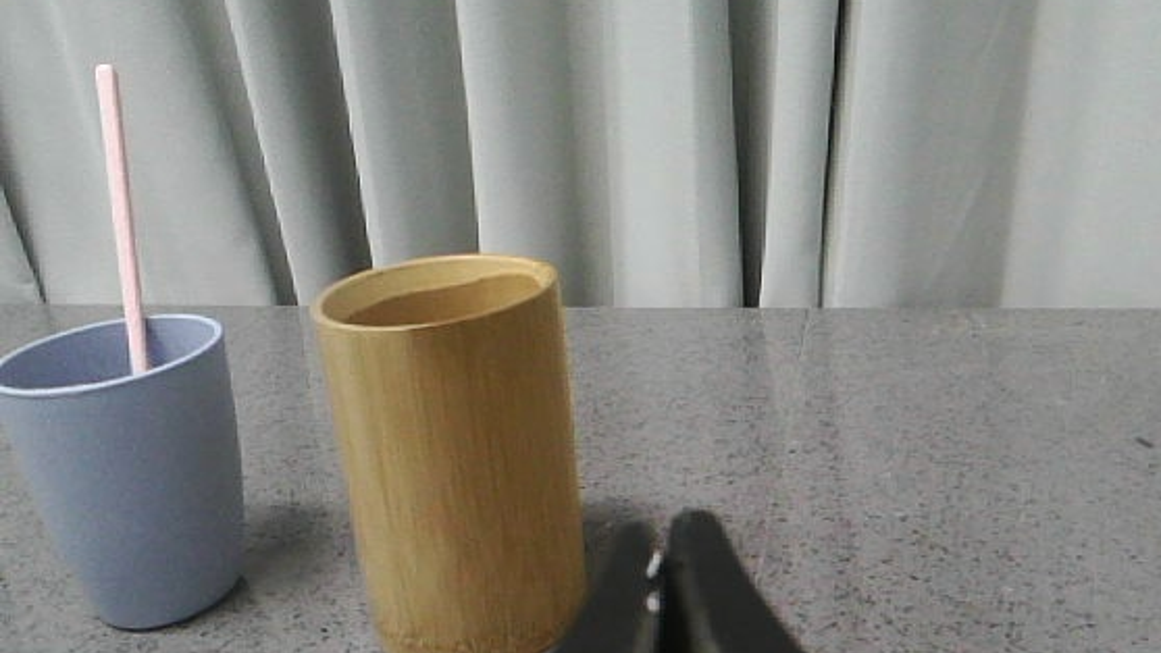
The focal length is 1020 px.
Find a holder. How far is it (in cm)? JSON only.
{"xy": [452, 460], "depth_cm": 32.3}
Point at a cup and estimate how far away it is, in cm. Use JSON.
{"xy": [125, 466], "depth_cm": 35.6}
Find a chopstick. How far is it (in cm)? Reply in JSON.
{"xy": [123, 215], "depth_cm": 40.3}
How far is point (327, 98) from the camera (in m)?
0.752
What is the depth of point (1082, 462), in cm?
46.8
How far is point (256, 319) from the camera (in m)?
0.740
